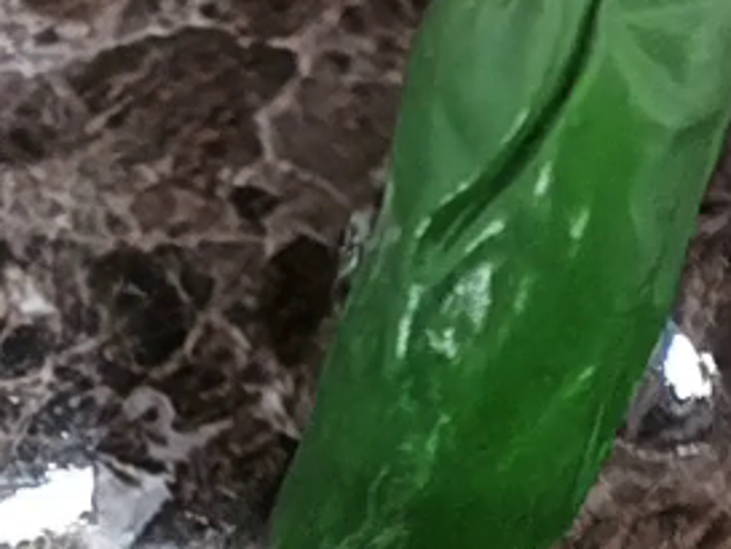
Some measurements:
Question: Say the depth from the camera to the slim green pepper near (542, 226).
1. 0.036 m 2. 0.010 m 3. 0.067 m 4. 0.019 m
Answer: 3.

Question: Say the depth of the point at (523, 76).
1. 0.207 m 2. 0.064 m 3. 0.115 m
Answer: 2.

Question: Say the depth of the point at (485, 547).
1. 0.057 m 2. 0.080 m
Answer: 2.

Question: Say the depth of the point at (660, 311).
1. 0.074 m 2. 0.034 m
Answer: 1.

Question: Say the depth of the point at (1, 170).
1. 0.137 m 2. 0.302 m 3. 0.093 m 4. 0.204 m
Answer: 3.

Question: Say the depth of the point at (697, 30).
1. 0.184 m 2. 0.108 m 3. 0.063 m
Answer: 3.

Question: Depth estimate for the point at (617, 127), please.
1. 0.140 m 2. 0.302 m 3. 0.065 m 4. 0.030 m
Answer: 3.

